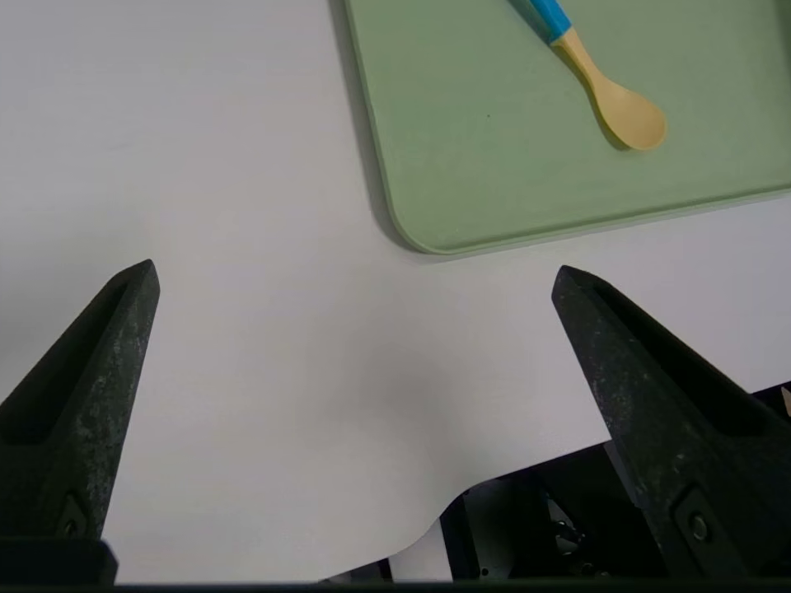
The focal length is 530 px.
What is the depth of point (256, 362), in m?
0.299
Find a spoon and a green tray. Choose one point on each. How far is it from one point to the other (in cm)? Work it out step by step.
Spoon: pixel (634, 120), depth: about 37.0 cm
Green tray: pixel (506, 171), depth: about 34.9 cm
Gap in the image plane: about 10.7 cm
Depth gap = 37.0 - 34.9 = 2.1 cm
Straight-line distance = sqrt(gap in the image plane^2 + depth gap^2) = sqrt(10.7^2 + 2.1^2) = 10.9 cm
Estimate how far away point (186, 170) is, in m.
0.299
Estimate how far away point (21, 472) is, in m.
0.068
